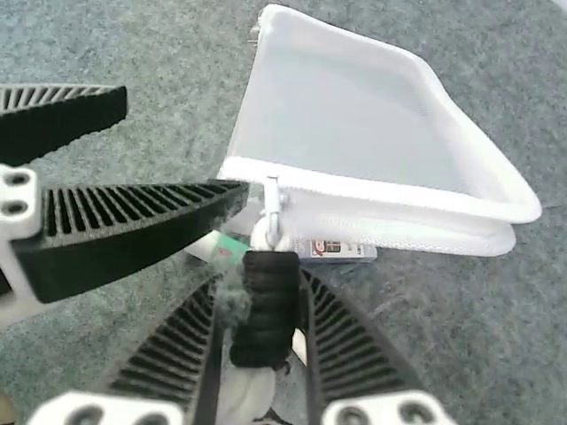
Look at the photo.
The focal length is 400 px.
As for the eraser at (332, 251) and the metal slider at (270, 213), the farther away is the eraser.
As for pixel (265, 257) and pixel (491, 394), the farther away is pixel (491, 394).
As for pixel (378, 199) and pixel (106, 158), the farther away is pixel (106, 158).
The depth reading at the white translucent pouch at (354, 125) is 25.1cm.
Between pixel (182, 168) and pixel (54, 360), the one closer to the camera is pixel (54, 360).
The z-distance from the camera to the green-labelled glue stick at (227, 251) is 24.4cm.
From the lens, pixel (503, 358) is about 24.8cm away.
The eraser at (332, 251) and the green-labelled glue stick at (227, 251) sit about 6.5cm from each other.
